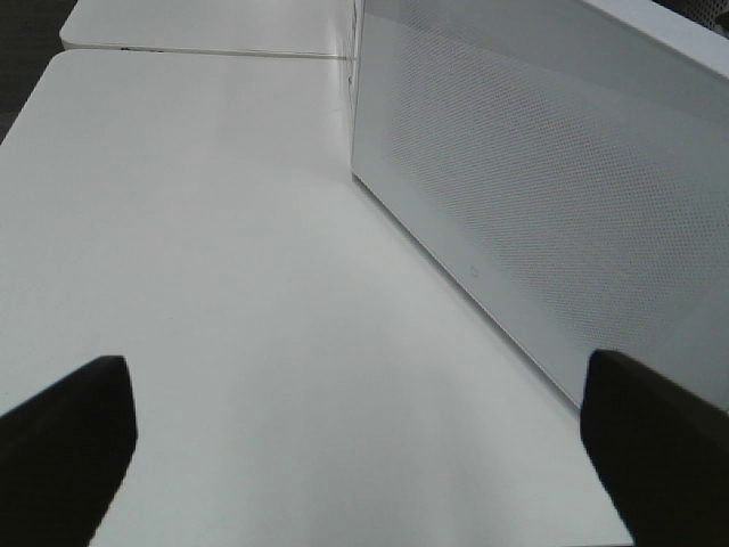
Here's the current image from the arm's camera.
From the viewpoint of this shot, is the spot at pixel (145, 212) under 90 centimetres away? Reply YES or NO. YES
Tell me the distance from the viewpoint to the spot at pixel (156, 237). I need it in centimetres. 47.9 centimetres.
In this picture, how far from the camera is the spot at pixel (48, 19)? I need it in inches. The camera is 84.3 inches from the spot at pixel (48, 19).
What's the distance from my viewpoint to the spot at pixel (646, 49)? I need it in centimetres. About 25.1 centimetres.
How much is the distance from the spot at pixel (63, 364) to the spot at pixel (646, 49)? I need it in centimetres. Straight line: 39.8 centimetres.
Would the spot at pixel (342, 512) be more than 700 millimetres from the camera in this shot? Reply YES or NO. NO
